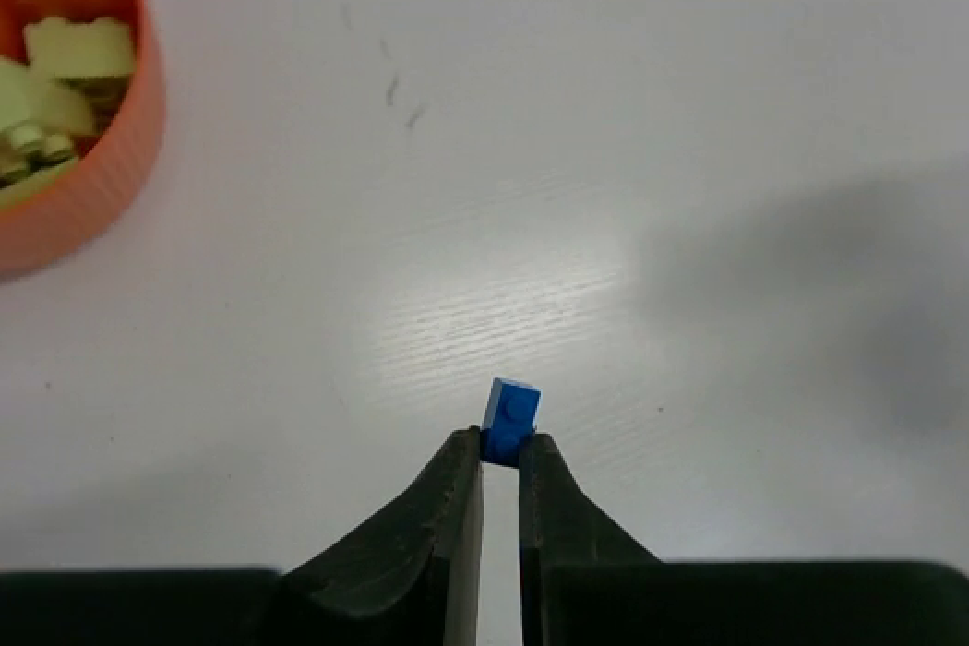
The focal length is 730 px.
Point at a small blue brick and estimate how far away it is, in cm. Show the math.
Location: (510, 421)
Edges: (498, 465), (519, 382)
Span in the image = sqrt((519 - 498)^2 + (465 - 382)^2) = 86 px
Real span: about 1.6 cm
Depth = focal length * real span / span in the image = 730 * 1.6 / 86 = 13.6 cm
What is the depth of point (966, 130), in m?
0.492
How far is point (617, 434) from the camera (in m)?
0.388
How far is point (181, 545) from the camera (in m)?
0.313
